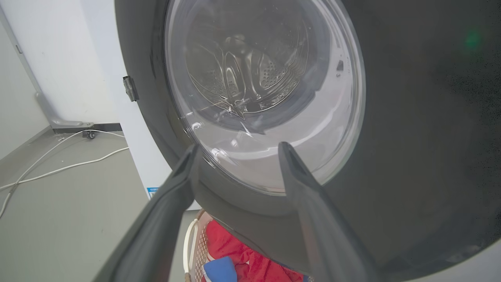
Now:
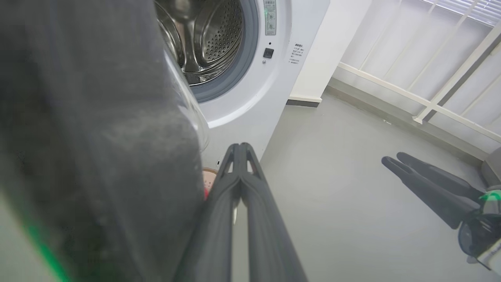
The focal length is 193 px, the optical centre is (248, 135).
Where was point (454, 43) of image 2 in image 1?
out of view
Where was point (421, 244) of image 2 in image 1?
out of view
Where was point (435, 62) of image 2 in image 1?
out of view
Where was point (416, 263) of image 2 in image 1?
out of view
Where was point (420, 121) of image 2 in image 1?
out of view
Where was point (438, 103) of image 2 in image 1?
out of view
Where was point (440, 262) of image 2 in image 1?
out of view
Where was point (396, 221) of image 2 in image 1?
out of view
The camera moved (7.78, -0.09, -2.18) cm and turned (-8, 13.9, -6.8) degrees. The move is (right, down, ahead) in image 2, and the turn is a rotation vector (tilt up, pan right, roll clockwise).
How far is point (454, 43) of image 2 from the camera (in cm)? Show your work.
In image 1: out of view, so can't triangulate
Estimated depth ≈ 122.9 cm
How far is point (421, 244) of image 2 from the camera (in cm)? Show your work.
In image 1: out of view, so can't triangulate
Estimated depth ≈ 73.0 cm
